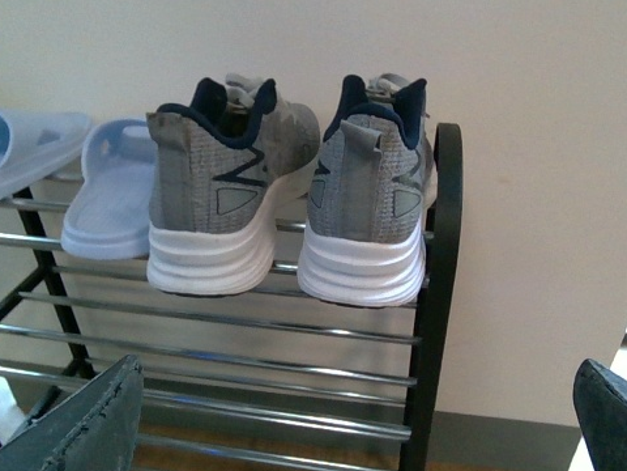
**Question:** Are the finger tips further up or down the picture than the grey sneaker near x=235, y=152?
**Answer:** In the picture, the finger tips appear further down.

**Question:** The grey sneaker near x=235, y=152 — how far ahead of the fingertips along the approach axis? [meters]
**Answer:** Close to 0.231 meters.

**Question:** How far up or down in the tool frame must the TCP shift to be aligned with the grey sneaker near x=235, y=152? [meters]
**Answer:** Go 0.035 meters down.

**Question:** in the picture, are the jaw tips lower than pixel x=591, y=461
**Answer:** No.

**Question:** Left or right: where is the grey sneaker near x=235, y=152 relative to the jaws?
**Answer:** From what I can see, left.

